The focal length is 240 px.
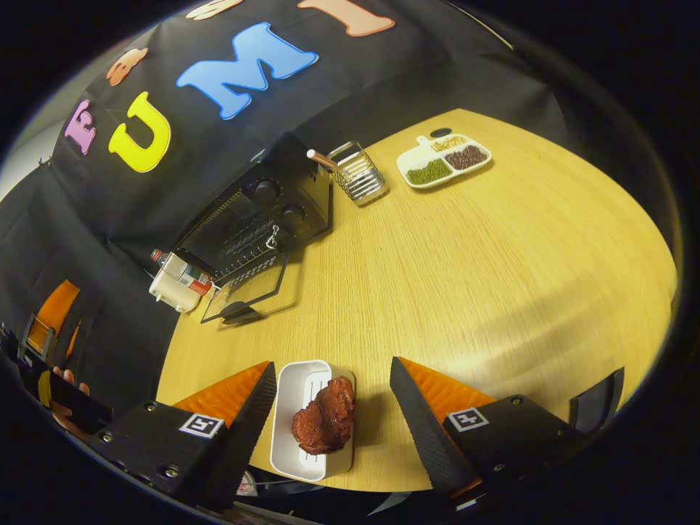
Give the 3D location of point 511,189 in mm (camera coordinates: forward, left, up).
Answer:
(230, -207, 105)

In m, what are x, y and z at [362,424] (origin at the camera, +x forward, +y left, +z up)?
(0.161, -0.016, -0.163)

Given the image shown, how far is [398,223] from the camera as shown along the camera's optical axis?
31.7cm

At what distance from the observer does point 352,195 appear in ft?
1.275

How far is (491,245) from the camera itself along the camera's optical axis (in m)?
0.209

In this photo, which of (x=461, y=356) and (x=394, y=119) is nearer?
(x=461, y=356)

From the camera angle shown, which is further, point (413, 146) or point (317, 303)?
point (413, 146)

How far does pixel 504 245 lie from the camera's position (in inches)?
7.83

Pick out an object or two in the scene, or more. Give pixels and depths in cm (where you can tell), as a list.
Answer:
- wooden table (478, 240): 22.2 cm
- divided white dish (442, 157): 33.5 cm
- small white tray (296, 397): 19.8 cm
- wire basket (358, 173)

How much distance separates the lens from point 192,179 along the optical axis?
60.8cm

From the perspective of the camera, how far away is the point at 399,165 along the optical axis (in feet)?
1.276

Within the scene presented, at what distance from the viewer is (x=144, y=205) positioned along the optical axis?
2.051ft

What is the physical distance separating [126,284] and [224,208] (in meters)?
1.019

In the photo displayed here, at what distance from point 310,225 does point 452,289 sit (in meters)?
0.261

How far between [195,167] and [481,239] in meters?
0.802

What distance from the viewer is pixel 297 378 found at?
0.213 m

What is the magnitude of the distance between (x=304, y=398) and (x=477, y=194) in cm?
34.3

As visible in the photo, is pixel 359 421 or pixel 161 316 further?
pixel 161 316
